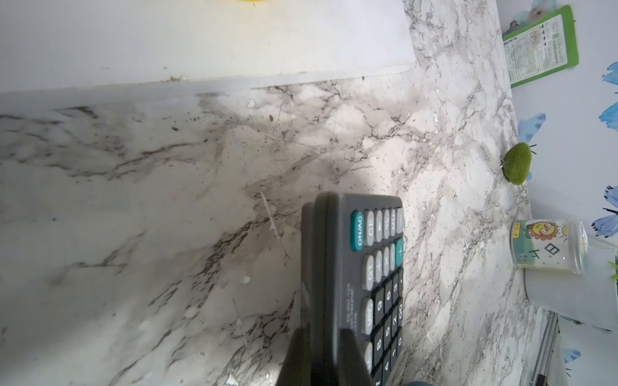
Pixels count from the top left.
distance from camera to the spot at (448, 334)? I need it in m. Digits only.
0.264
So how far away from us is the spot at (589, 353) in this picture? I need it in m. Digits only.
0.552
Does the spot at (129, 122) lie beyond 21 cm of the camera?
no
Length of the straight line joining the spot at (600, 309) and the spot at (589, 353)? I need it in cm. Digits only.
35.5
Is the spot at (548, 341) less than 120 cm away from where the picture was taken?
yes
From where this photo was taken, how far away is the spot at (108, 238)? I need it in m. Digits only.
0.107
